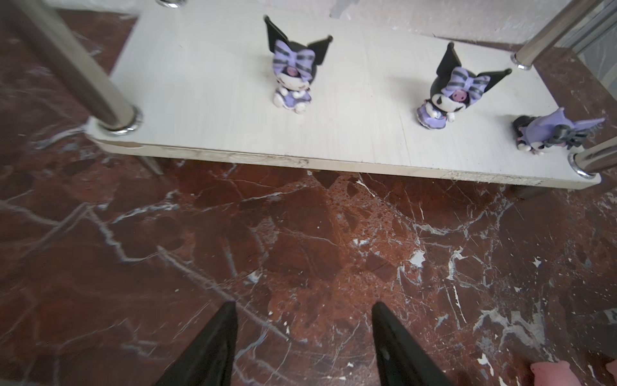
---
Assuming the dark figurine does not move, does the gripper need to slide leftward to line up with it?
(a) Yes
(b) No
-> b
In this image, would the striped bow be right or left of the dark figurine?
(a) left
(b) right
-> a
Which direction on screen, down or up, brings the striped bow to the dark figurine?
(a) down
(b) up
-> a
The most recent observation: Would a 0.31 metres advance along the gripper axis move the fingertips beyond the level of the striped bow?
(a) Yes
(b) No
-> a
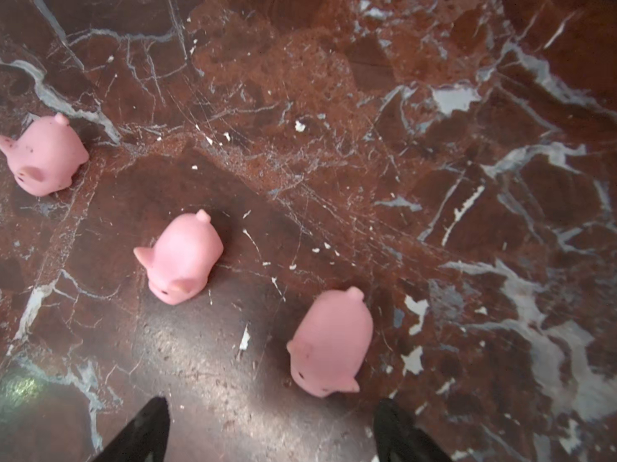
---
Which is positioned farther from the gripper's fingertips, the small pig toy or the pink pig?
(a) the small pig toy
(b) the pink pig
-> a
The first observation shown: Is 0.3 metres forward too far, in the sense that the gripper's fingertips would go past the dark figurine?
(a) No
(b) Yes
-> b
